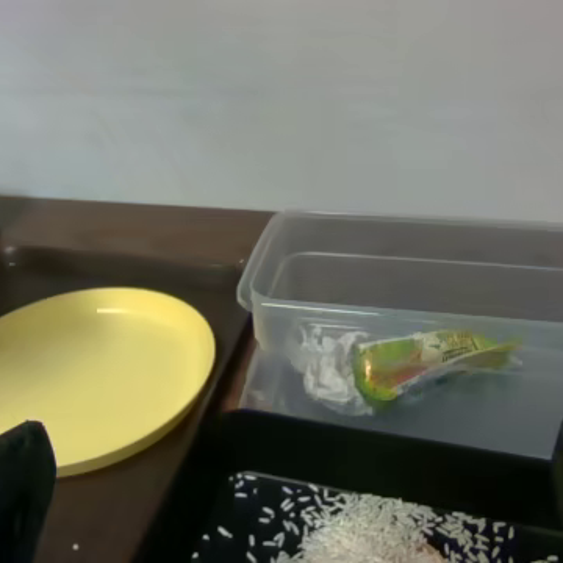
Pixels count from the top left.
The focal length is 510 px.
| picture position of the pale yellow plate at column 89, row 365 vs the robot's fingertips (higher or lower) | Higher. |
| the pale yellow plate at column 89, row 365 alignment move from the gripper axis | Left 0.148 m and down 0.138 m. |
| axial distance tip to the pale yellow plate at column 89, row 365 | 0.235 m. |
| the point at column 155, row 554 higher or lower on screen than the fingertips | Lower. |
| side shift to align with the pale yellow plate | Left 0.148 m. |
